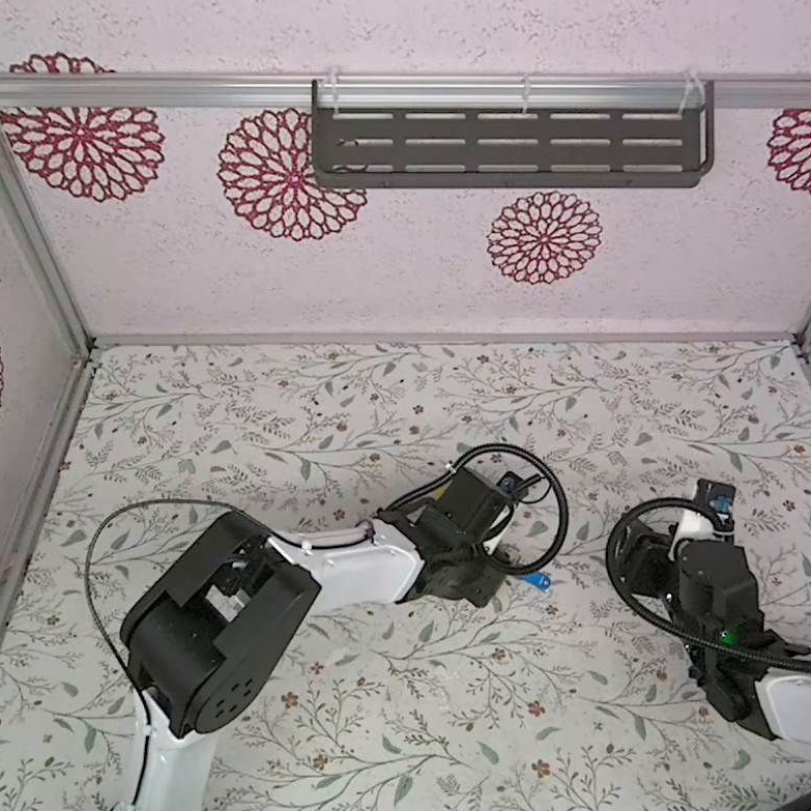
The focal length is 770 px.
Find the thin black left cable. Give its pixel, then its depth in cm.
(123, 519), 102.9 cm
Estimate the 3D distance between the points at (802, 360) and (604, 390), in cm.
34.5
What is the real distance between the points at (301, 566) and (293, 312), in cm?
74.7
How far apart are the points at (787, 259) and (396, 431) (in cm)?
65.3
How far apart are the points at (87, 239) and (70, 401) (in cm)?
26.1
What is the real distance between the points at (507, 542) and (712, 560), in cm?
34.6
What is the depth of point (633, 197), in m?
1.093
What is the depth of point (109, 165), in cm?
104.1
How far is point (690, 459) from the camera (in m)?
1.099
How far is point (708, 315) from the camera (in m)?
1.267
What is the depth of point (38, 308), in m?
1.182
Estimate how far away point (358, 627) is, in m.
0.934
